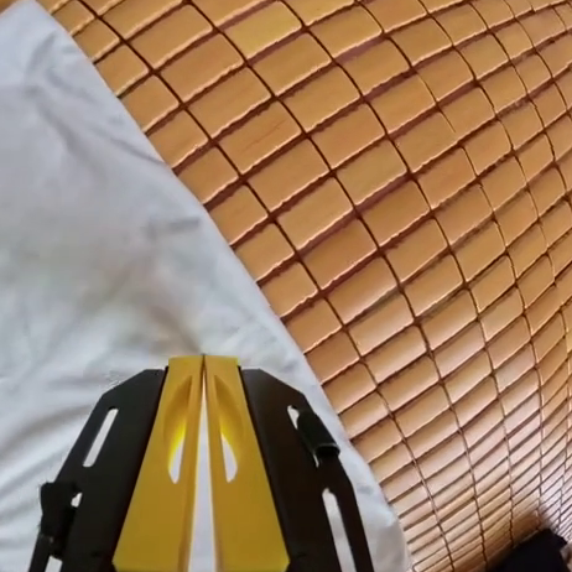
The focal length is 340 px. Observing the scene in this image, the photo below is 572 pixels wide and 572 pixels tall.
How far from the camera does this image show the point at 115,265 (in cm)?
15.1

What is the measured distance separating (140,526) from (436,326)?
0.188m

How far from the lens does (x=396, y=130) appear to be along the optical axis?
174 millimetres

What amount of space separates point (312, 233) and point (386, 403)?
0.108 meters

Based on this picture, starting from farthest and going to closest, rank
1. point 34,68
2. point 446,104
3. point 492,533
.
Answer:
point 492,533 > point 446,104 > point 34,68

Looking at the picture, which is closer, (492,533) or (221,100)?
(221,100)

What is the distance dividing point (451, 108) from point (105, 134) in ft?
0.594

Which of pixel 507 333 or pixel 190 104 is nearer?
pixel 190 104

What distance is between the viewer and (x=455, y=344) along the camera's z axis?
7.99 inches

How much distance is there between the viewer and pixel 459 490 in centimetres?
23.2

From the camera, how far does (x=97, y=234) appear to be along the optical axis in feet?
0.483

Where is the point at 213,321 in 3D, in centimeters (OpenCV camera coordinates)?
(-3.5, 1.7, 16.7)

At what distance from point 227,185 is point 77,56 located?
9.9cm

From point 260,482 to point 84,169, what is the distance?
15.2cm

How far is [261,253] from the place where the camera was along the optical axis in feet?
0.552

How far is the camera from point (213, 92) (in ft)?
0.495

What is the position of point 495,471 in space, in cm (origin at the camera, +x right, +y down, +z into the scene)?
(18.3, 13.8, 23.9)

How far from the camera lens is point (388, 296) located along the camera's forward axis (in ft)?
0.614

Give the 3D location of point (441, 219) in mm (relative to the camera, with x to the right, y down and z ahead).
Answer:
(86, -38, 188)

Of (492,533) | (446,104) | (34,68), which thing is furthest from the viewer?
(492,533)

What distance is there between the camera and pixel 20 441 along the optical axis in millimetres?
147

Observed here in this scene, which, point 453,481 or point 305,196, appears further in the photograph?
point 453,481

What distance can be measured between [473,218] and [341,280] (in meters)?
0.091
